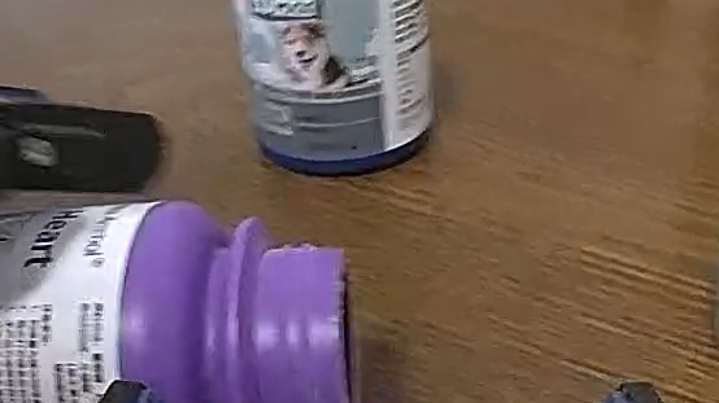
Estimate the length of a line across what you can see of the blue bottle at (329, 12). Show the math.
True span ≈ 6.0 cm
Endpoints: (237, 19), (426, 6)
Span in pixels = sqrt((426 - 237)^2 + (19 - 6)^2) = 189 px
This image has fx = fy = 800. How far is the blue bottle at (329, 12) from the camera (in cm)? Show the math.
Distance = focal length * true span / span in pixels = 800 * 6.0 / 189 = 25.4 cm
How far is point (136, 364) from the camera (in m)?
0.120
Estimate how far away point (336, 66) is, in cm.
24.1
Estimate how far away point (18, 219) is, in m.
0.140
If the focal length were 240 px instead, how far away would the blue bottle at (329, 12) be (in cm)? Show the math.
Distance = focal length * true span / span in pixels = 240 * 6.0 / 189 = 7.6 cm
